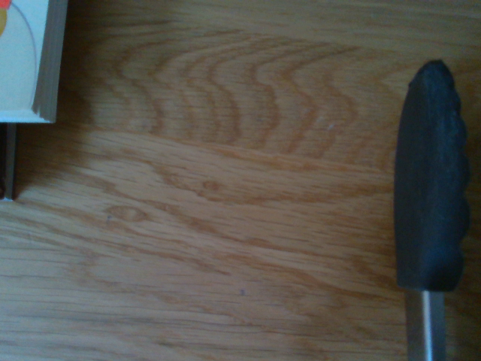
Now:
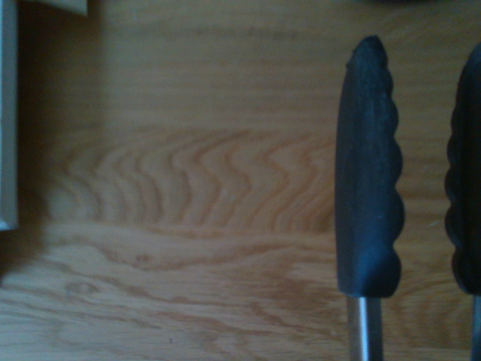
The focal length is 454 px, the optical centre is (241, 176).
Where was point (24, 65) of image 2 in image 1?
out of view
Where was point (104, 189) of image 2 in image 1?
[167, 99]
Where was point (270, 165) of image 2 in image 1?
[383, 90]
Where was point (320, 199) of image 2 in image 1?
hidden
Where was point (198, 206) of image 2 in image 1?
[285, 132]
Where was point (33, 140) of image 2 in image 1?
[78, 26]
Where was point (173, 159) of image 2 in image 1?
[257, 69]
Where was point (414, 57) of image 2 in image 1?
out of view
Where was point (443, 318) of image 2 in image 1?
out of view
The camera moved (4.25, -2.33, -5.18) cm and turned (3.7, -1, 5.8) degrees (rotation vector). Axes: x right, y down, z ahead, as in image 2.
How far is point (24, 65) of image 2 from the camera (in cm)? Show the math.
Same point in image 1: out of view, so can't triangulate
Depth by eye ≈ 25.9 cm
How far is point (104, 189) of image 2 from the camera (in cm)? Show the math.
Same point in image 1: (167, 99)
Lens distortion: small
With the camera's turn undone = (167, 99) rotated by (-3.7, 1, -5.8) degrees = (170, 136)
Parallax in x = 170 − 104 = 66 px
Pixels from centre = 170 − 241 = -71 px
Depth = (focal length × move right − pixels from centre × move ahead) ÷ parallax = (454 × 4.25 − (-71) × (-5.18)) ÷ 66 = (1929.5 − 367.78) ÷ 66 = 1561.72 ÷ 66 = 23.7 cm
